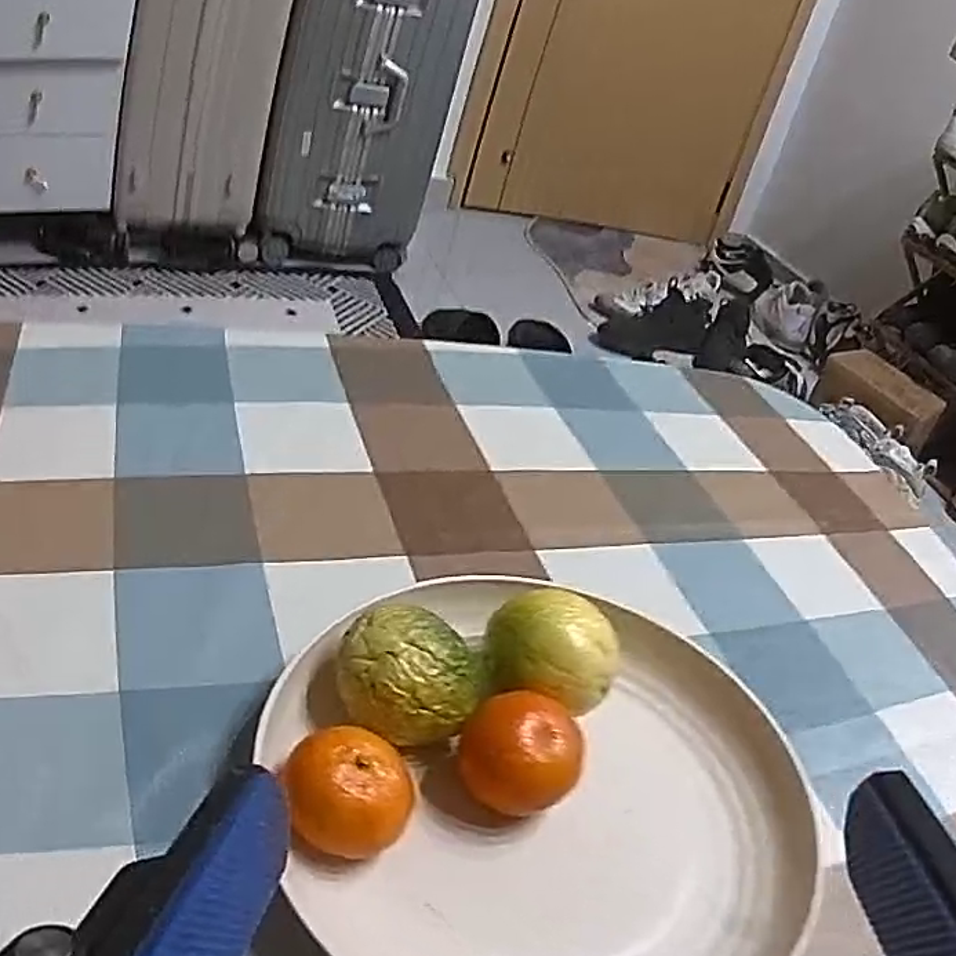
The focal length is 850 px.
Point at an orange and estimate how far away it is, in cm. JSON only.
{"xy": [522, 751], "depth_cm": 30.1}
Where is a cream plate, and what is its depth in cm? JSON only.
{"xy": [622, 924], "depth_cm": 29.5}
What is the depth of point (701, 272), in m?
2.52
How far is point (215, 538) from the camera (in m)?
0.39
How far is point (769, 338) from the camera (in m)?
2.37
